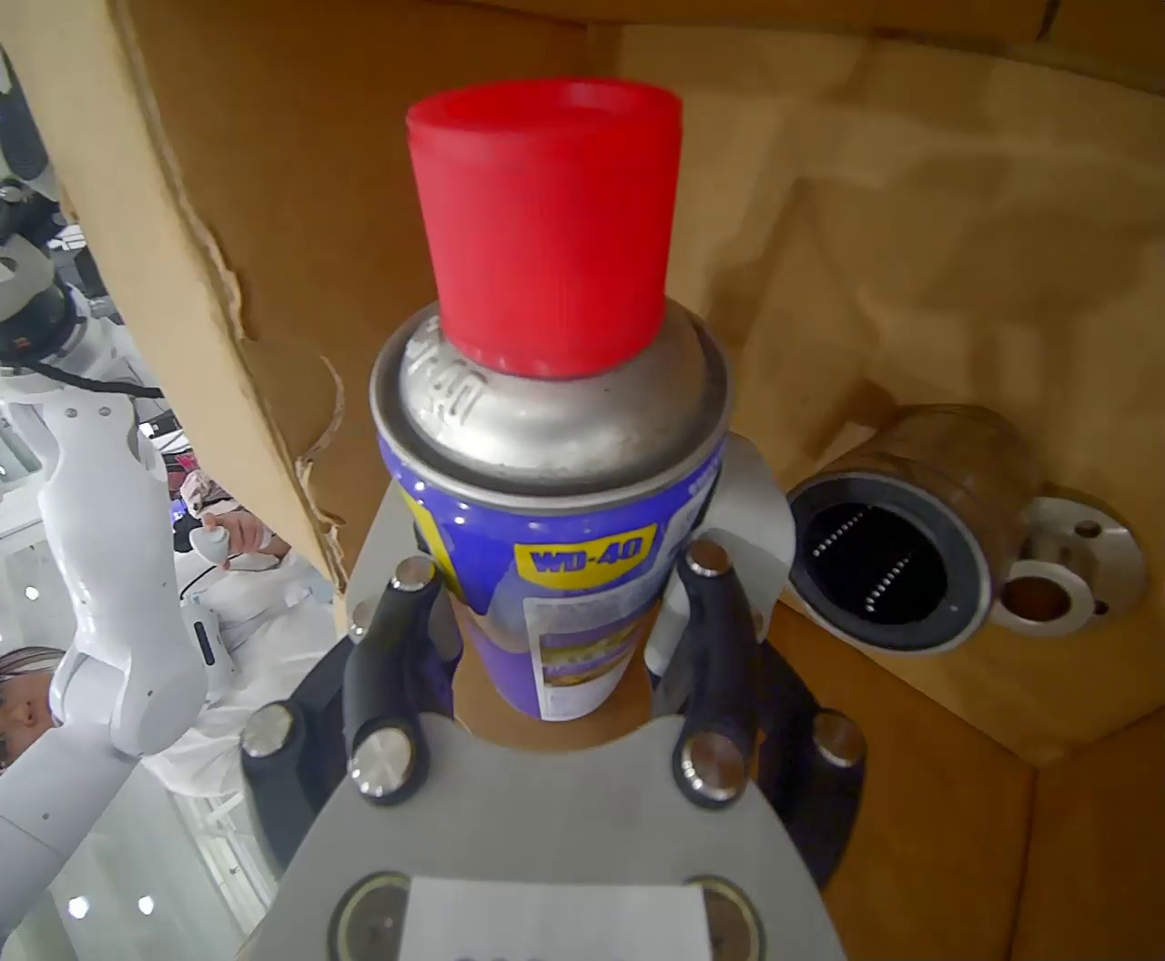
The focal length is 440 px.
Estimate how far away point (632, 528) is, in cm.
7.0
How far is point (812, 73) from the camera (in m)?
0.113
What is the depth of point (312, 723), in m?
0.072
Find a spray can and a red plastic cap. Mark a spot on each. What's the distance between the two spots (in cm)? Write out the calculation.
Spray can: at (552, 409), depth ≈ 6.3 cm
Red plastic cap: at (543, 185), depth ≈ 4.6 cm
Gap in the image plane ≈ 2.2 cm
Depth gap = 6.3 − 4.6 = 1.7 cm
Straight-line distance = √(gap in the image plane² + depth gap²) = √(2.2² + 1.7²) = 2.8 cm
